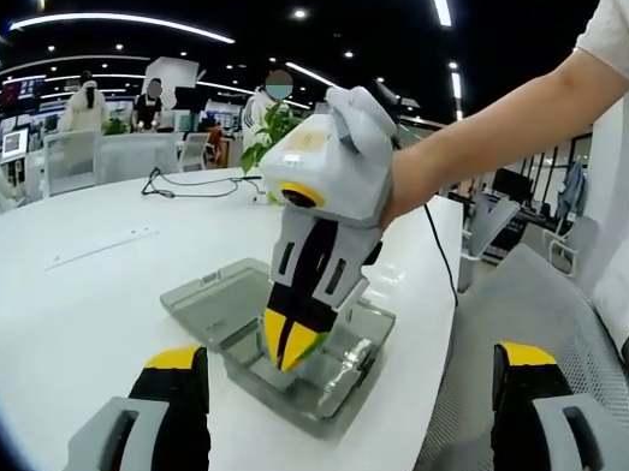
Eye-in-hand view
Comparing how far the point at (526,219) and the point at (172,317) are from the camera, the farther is the point at (526,219).
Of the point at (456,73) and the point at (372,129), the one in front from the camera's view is the point at (372,129).
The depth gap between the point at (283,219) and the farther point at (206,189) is 0.628 m.
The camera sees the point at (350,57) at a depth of 3.826 m.
